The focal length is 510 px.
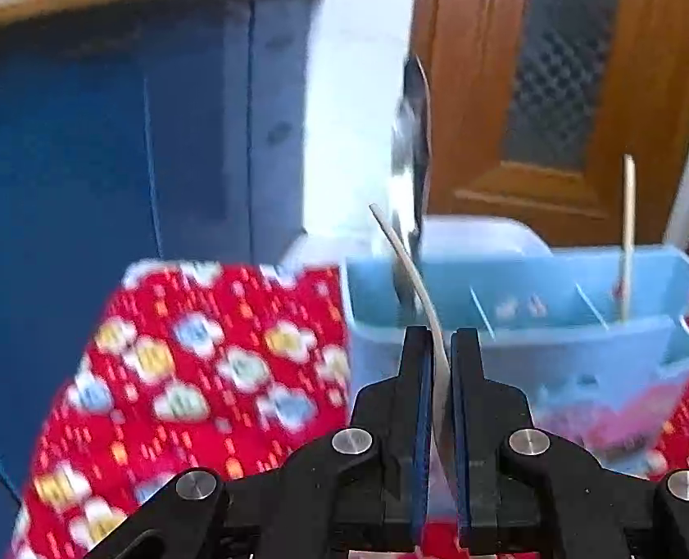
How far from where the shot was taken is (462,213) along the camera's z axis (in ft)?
4.87

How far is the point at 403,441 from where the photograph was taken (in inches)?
3.27

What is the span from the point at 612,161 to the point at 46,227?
4.553 feet

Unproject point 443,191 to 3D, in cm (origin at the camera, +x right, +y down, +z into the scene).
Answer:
(29.3, -26.2, 146.9)

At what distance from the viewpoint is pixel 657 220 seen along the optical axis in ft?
4.35

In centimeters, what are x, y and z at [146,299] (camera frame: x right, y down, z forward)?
(-17.4, 2.2, 41.9)

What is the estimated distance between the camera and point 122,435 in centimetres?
29.5

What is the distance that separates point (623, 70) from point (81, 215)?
1.32 metres

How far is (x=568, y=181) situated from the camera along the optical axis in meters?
1.36

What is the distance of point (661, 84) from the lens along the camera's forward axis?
1.12 meters

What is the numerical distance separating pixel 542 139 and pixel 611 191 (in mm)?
269

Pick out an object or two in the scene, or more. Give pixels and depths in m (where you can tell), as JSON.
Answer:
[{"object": "metal utensil", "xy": [411, 158]}, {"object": "light blue divided utensil holder", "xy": [514, 329]}, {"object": "blue counter", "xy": [46, 158], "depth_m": 0.519}, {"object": "chopstick", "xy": [627, 240]}, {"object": "thin cream fork", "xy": [423, 295]}, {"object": "red flowered cloth", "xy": [194, 386], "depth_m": 0.345}]

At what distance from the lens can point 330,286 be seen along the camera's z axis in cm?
43.6

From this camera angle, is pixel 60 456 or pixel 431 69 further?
pixel 431 69

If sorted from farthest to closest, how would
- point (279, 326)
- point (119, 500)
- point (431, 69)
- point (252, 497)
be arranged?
point (431, 69)
point (279, 326)
point (119, 500)
point (252, 497)

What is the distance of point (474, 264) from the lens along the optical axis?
0.24m

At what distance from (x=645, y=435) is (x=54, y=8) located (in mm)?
649

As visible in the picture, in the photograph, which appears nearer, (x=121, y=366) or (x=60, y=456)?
(x=60, y=456)
